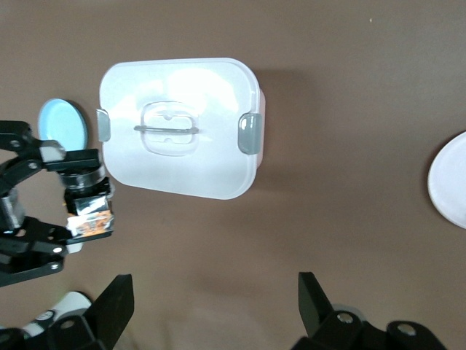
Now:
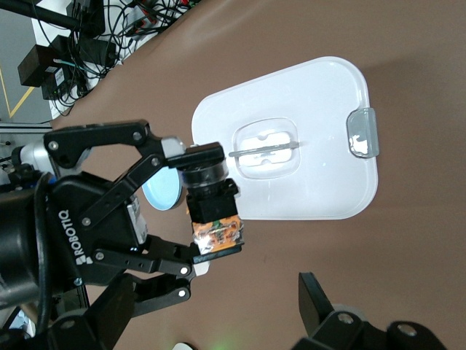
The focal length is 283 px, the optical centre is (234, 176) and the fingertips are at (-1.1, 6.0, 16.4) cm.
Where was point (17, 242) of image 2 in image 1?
out of view
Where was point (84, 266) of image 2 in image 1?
out of view
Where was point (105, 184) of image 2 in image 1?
out of view
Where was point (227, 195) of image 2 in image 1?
[101, 193]
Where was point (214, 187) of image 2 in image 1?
[89, 188]
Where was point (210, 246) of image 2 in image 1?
[82, 232]
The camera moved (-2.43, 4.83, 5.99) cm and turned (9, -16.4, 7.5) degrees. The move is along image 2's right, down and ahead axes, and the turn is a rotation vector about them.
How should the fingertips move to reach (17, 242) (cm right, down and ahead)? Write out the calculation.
In image 1: out of view, so can't triangulate
Depth by eye ≈ 15.2 cm
Right of the camera ≈ -11.8 cm
Down from the camera ≈ 3.6 cm
From the fingertips = (right, down, depth) - fingertips = (-11.8, 3.6, 15.2) - (-1.1, 6.0, 16.4) = (-10.7, -2.4, -1.2) cm
If I closed now, would that point be between the fingertips? no
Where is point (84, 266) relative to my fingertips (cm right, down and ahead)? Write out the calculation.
In image 1: out of view, so can't triangulate
Depth by eye ≈ 18.0 cm
Right of the camera = (x - centre x) * depth / focal length = (84 - 234) * 18.0 / 283 = -9.5 cm
Down from the camera = (y - centre y) * depth / focal length = (266 - 176) * 18.0 / 283 = 5.7 cm
From the fingertips = (right, down, depth) - fingertips = (-9.5, 5.7, 18.0) - (-1.1, 6.0, 16.4) = (-8.4, -0.3, 1.6) cm
If I closed now, would that point be between the fingertips? no
